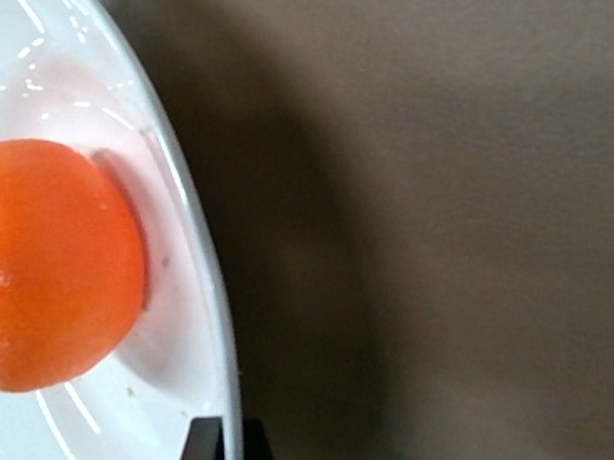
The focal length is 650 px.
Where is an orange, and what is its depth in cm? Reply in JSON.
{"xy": [24, 245], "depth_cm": 16.8}
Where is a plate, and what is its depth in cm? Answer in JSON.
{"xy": [24, 57], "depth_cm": 20.9}
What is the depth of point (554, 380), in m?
0.117
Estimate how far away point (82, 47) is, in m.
0.190
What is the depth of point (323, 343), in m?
0.159
